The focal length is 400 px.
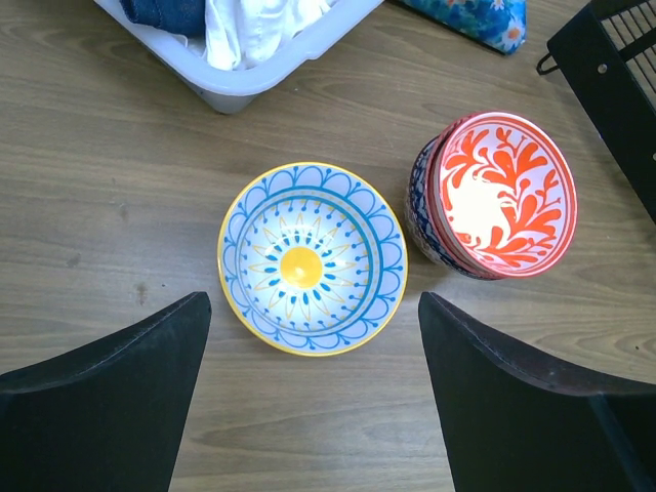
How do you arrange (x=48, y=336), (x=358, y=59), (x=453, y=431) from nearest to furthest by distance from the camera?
(x=453, y=431) < (x=48, y=336) < (x=358, y=59)

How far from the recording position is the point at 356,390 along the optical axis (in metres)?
0.307

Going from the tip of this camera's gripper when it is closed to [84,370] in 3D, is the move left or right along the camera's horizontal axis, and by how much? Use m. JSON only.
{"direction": "left", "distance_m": 0.042}

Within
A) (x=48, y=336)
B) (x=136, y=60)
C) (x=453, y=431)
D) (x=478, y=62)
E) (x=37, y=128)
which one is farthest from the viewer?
(x=478, y=62)

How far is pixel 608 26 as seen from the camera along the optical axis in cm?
45.0

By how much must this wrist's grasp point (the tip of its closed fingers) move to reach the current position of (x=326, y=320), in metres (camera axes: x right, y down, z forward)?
(0.003, 0.029, 0.126)

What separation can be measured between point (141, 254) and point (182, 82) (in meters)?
0.142

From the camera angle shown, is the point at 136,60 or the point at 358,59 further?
the point at 358,59

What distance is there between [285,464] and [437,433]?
0.399 ft

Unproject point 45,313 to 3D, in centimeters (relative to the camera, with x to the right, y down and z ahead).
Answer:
(-18.9, 4.1, 26.3)

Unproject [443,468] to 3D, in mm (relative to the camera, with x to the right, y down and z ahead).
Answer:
(88, 171, 312)

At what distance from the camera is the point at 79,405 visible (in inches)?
2.92

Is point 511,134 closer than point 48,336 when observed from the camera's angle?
No

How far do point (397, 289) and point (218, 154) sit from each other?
0.570 feet

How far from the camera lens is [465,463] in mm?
101

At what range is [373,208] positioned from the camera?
0.274 meters

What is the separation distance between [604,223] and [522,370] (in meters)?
0.410

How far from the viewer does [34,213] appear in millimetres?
273

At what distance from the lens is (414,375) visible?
0.321m

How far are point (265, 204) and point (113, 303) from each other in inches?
5.02

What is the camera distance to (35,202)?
27.5 centimetres

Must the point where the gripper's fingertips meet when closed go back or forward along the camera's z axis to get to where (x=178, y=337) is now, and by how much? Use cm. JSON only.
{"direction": "back", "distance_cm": 2.9}

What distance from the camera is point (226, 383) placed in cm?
28.4

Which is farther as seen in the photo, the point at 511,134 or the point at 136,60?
the point at 136,60

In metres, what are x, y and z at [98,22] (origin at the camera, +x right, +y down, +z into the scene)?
(-0.181, -0.179, 0.310)

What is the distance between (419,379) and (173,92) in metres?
0.300

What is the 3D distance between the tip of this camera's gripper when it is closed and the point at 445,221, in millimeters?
132
